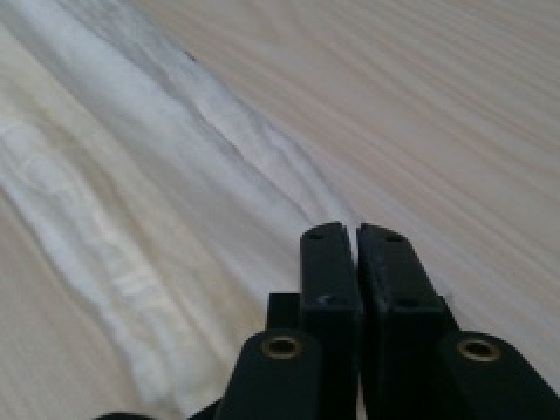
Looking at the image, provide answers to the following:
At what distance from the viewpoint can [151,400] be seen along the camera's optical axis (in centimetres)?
12.1

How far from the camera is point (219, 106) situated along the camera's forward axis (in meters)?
0.185

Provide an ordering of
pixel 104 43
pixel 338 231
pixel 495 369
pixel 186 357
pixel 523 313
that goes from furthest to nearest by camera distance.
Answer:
pixel 104 43 → pixel 523 313 → pixel 186 357 → pixel 338 231 → pixel 495 369

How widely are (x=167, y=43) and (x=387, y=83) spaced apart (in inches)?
3.57

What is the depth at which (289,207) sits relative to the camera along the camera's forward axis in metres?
0.153

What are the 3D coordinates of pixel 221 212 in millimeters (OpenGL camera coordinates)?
(-18, -1, -158)

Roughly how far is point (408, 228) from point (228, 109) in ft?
0.251

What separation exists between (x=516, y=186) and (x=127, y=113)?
139 mm

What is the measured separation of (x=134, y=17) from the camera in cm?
21.7

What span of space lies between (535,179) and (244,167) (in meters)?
0.103

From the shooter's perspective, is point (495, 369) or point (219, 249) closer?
point (495, 369)

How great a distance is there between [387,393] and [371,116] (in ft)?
0.457

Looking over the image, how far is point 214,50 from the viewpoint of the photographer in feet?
0.725

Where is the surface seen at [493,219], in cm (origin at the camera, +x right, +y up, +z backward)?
(7.2, -0.3, -16.9)

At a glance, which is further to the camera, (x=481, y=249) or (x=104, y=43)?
(x=104, y=43)

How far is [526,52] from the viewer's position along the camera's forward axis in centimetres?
21.8

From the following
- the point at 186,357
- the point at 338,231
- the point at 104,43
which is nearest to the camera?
the point at 338,231

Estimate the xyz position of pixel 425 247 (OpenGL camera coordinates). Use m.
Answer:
(0.047, -0.012, -0.163)

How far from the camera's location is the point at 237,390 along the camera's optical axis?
62 millimetres

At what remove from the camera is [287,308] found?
8.5 centimetres

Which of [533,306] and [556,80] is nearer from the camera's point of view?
[533,306]

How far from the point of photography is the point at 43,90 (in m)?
0.202

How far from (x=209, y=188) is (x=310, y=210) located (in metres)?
0.032
